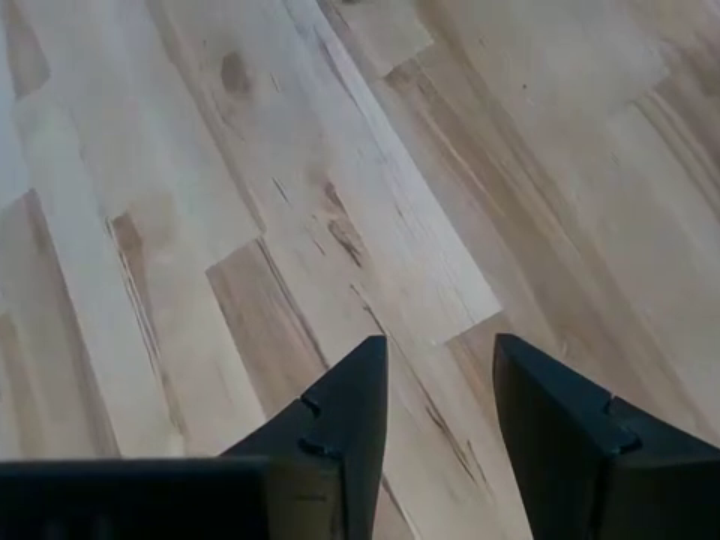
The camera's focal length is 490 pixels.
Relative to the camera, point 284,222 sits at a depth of 0.27 m.
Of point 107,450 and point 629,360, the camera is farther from point 107,450.
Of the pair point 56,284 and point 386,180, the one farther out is point 56,284.
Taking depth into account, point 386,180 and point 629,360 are 0.15 m apart.
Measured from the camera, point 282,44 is 0.29 m away.
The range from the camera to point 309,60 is 0.29 m.
